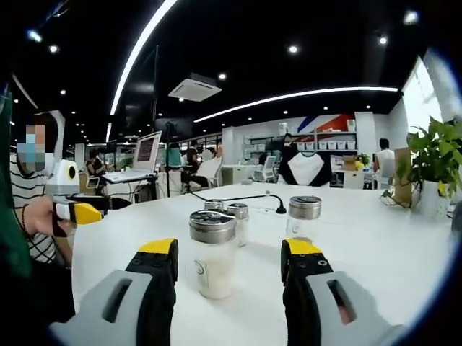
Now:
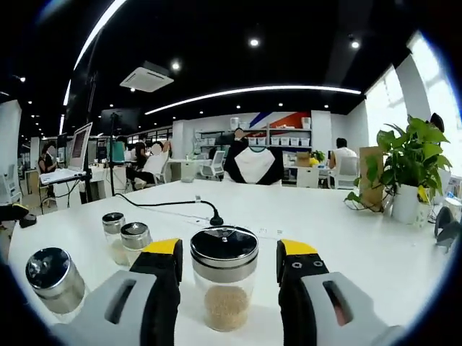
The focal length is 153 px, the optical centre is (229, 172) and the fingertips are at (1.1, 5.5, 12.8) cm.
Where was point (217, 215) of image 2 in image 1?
[282, 206]
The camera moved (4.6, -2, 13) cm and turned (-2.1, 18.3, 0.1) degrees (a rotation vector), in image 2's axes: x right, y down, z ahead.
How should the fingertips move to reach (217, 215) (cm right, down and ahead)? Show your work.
Same point in image 1: (282, 206)
Lens distortion: small
With the camera's turn undone = (282, 206) rotated by (2.1, -18.3, -0.1) degrees = (231, 198)
Parallax in y = 198 − 215 = -17 px
Pixels from centre = 198 − 172 = 26 px
Depth = (focal length × move down − pixels from centre × move ahead) / parallax = (153 × (-2) − 26 × 13) / (-17) = (-306 − 338) / (-17) = -644 / (-17) = 37.9 cm
Right of the camera ≈ -3.1 cm
Down from the camera ≈ 11.1 cm
From the fingertips = (right, down, depth) − fingertips = (-3.1, 11.1, 37.9) − (1.1, 5.5, 12.8) = (-4.2, 5.6, 25.1) cm
Is that point where the fingertips would close? no
